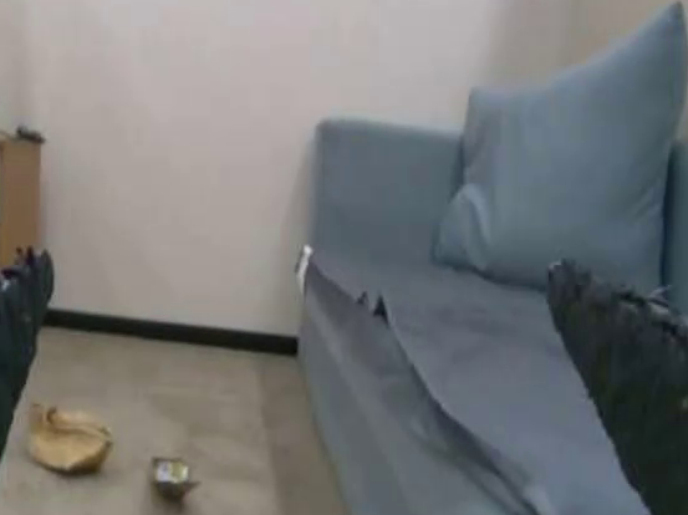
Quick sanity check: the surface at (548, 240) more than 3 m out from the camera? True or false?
false
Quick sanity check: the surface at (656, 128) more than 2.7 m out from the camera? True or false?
false
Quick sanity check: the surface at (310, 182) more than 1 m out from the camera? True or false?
true
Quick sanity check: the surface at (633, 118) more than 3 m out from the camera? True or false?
false
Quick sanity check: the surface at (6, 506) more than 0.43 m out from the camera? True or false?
true
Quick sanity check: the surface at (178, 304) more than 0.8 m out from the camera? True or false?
true
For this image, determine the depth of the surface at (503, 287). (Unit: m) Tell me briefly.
I'd say 1.42 m.
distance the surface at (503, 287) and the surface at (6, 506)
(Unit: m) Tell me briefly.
I get 1.06 m.
